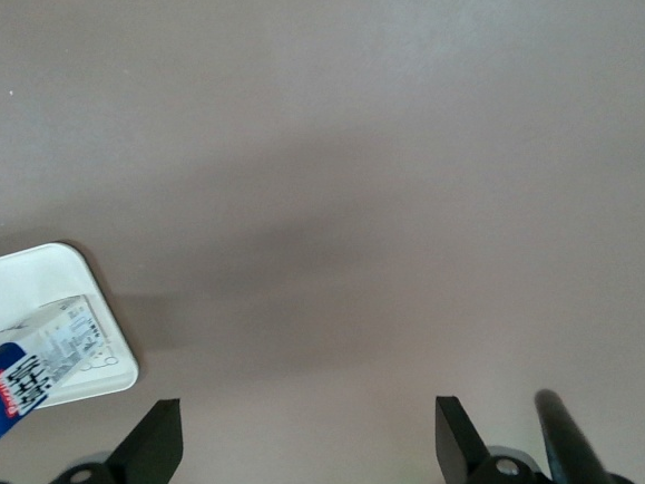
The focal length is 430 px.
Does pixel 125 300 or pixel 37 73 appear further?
pixel 125 300

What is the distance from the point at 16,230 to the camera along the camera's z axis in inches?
20.93

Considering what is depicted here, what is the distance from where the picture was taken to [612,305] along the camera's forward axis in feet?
1.612

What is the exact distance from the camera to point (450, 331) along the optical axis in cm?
52.4

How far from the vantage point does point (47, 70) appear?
46.1cm

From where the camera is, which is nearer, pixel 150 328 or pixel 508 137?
pixel 508 137

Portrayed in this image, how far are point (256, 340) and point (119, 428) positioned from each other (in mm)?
269

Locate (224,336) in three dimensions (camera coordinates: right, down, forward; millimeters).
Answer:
(-126, 121, 557)

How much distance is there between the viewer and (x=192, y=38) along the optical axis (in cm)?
43.5

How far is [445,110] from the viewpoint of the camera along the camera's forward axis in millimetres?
436

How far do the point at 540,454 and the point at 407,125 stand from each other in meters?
0.485

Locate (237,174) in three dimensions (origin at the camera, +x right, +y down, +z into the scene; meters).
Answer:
(-0.093, -0.074, 0.480)

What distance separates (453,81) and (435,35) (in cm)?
4.8

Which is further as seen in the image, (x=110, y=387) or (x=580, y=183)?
(x=110, y=387)

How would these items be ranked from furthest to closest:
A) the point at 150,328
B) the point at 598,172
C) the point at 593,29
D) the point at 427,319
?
the point at 150,328
the point at 427,319
the point at 598,172
the point at 593,29

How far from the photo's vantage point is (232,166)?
47.8cm

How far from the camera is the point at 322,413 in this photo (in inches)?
23.08

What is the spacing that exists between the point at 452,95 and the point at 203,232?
1.027ft

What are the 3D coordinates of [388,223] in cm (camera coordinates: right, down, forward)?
(7.4, -2.1, 48.3)

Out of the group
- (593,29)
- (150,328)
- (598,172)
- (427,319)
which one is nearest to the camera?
(593,29)

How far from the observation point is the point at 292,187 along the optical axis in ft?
1.574

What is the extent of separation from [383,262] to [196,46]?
0.994ft

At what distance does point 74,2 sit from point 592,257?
60.8 centimetres
